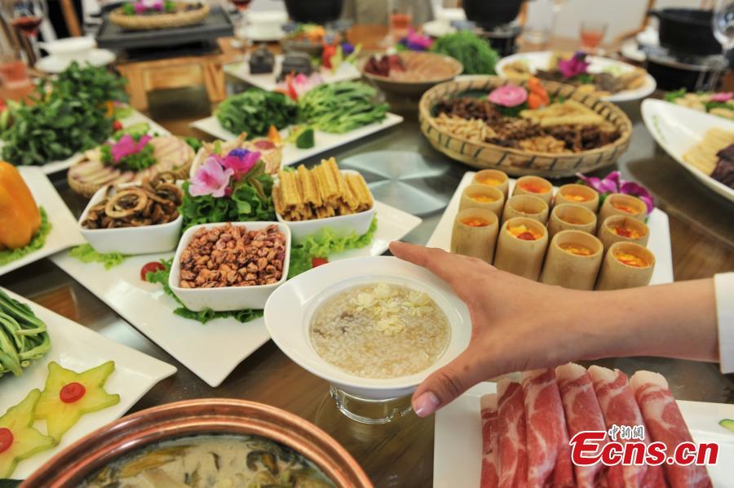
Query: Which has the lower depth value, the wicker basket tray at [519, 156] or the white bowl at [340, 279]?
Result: white bowl
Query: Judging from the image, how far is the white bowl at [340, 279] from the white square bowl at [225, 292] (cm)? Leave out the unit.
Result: 11.2
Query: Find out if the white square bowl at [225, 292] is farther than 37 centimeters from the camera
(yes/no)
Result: yes
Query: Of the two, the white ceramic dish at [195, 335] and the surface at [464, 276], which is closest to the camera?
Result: surface at [464, 276]
